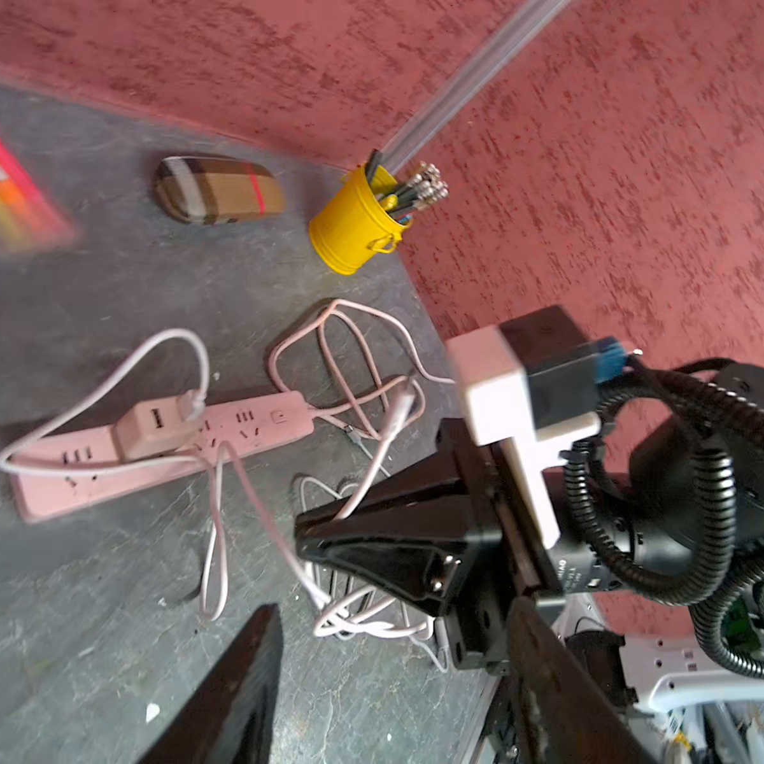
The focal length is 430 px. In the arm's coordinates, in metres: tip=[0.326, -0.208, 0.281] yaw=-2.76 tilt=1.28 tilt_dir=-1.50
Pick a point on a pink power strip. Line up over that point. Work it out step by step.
Pink power strip: at (265, 423)
Going straight down, the gripper lands at: (54, 698)
Offset right in the picture ≈ 0.076 m
Offset up in the picture ≈ 0.195 m
Picture right, in the arm's axes = (cos(yaw), sin(yaw)) = (cos(-2.76), sin(-2.76)) = (-0.928, -0.372)
Picture up, in the arm's axes = (-sin(yaw), cos(yaw)) = (0.372, -0.928)
Move = offset right × picture right + offset up × picture up = 0.076 × (-0.928, -0.372) + 0.195 × (0.372, -0.928) = (0.002, -0.209) m
Target = tip + move = (0.326, -0.208) + (0.002, -0.209) = (0.328, -0.417) m
Length of the move = √(0.002² + (-0.209)²) = 0.209 m
Lined up to begin with (within 0.02 m)? 0.209 ≥ 0.02, so no
